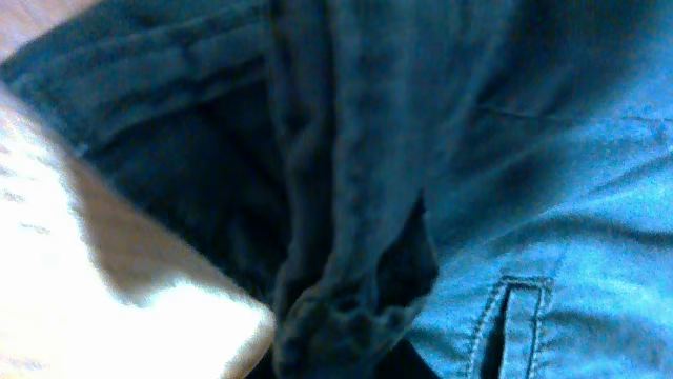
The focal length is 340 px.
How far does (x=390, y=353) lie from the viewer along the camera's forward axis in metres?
0.061
